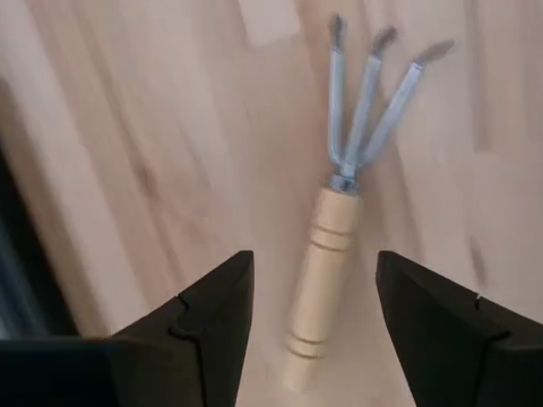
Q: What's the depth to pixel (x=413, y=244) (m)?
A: I'd say 0.160 meters.
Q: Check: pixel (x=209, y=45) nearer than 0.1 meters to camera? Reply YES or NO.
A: NO
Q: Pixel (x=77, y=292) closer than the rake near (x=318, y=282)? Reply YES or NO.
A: NO
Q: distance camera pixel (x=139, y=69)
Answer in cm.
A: Around 16.5 centimeters.
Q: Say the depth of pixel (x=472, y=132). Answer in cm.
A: About 14.7 centimeters from the camera.
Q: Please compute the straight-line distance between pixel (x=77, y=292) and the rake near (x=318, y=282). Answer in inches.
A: ~5.0 inches
